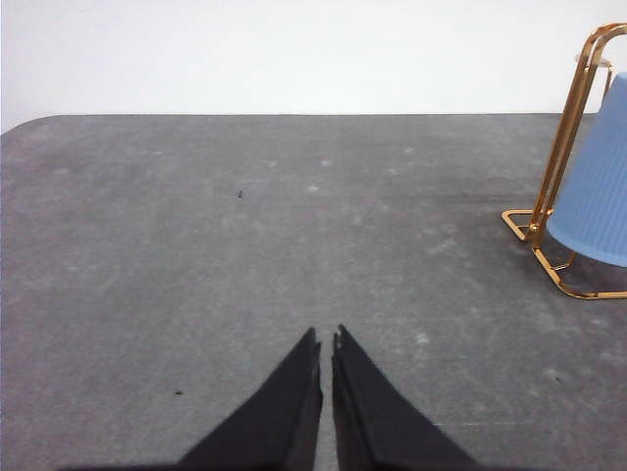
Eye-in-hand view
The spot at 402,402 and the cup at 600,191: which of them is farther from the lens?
the cup at 600,191

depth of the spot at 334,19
638 millimeters

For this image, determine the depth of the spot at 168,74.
669 millimeters

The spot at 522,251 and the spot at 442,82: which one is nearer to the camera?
the spot at 522,251

